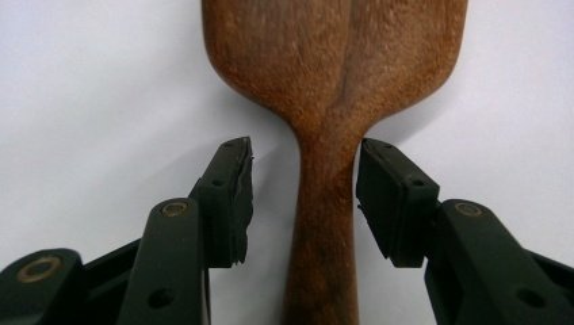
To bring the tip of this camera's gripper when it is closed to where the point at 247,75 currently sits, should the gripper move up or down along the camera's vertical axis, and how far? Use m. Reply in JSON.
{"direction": "up", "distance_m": 0.026}

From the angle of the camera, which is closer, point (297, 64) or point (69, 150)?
point (297, 64)

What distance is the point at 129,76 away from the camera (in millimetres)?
120

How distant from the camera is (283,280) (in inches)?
4.66

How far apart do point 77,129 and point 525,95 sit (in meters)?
0.19

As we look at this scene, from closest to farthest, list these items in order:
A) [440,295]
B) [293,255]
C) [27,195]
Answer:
1. [440,295]
2. [293,255]
3. [27,195]

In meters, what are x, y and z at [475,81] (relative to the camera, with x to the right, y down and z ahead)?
(0.080, -0.034, 0.124)

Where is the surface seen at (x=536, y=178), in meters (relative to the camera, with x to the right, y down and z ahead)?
(0.105, 0.006, 0.122)

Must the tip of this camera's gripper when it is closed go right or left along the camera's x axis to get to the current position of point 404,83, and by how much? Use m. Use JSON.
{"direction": "right", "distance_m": 0.023}

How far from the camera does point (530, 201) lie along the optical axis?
0.400 feet

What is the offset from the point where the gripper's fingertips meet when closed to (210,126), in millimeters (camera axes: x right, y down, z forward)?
(-41, -17, 9)

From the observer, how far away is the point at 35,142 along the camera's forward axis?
11.8cm

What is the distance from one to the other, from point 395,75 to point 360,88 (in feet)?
0.04

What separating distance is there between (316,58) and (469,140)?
84 mm

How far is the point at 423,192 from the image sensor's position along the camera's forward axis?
71 mm

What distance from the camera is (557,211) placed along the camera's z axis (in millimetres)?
122

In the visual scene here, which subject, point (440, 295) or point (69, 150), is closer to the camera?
point (440, 295)

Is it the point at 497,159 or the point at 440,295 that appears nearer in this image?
the point at 440,295

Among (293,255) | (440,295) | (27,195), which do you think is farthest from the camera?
(27,195)

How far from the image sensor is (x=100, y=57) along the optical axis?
121 millimetres

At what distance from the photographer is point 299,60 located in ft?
0.26

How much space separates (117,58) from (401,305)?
15.4cm

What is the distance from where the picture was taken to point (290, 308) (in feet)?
0.29

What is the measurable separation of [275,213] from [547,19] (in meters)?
0.14

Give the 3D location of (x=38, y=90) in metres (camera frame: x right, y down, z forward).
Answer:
(-0.102, -0.030, 0.119)

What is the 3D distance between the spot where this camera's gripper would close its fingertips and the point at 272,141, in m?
0.02

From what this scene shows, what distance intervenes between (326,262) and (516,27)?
129mm
